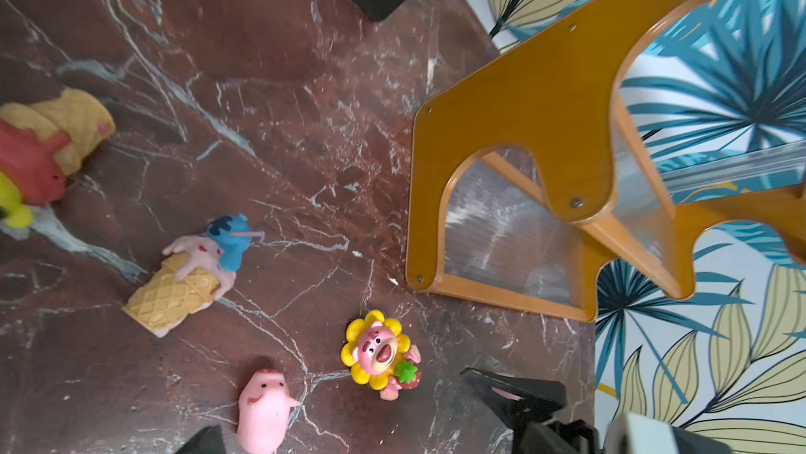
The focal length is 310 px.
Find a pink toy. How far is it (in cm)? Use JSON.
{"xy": [267, 401], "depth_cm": 19.3}
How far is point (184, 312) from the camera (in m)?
0.17
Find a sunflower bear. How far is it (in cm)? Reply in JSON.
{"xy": [380, 354], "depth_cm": 24.9}
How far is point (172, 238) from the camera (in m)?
0.19
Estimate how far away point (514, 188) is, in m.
0.48
